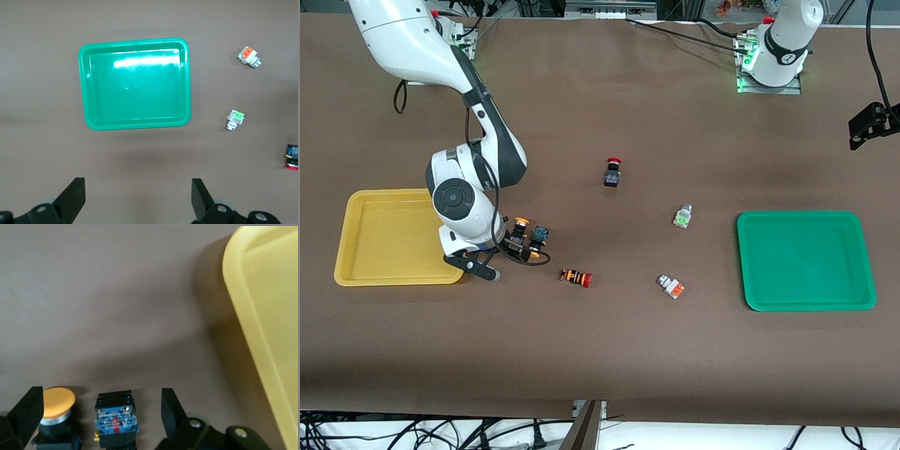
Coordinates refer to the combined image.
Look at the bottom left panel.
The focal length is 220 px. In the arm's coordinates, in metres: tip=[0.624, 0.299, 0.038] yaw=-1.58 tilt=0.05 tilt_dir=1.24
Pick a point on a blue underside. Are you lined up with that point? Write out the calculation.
Blue underside: pixel (117, 419)
Going straight down, the gripper lands at: (109, 371)
Offset right in the picture ≈ 0.008 m
Offset up in the picture ≈ -0.032 m
Picture right, in the arm's axes = (cos(yaw), sin(yaw)) = (cos(-1.58), sin(-1.58)) = (-0.009, -1.000)
Picture up, in the arm's axes = (-sin(yaw), cos(yaw)) = (1.000, -0.009)
Move = offset right × picture right + offset up × picture up = 0.008 × (-0.009, -1.000) + (-0.032) × (1.000, -0.009) = (-0.032, -0.008) m
Target = tip + move = (0.624, 0.299) + (-0.032, -0.008) = (0.592, 0.291) m
Distance to move = √((-0.032)² + (-0.008)²) = 0.033 m
Lined up (within 0.02 m)? 0.033 ≥ 0.02, so no
